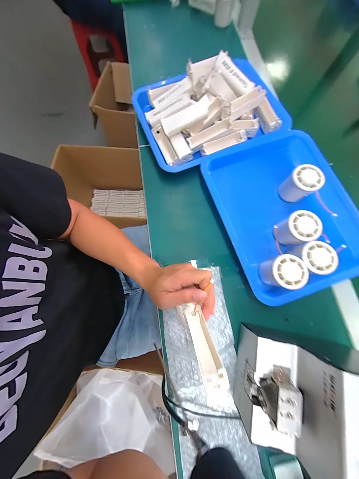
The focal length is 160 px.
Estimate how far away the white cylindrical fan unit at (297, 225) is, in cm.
30.9
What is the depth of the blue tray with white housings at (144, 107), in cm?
37.8
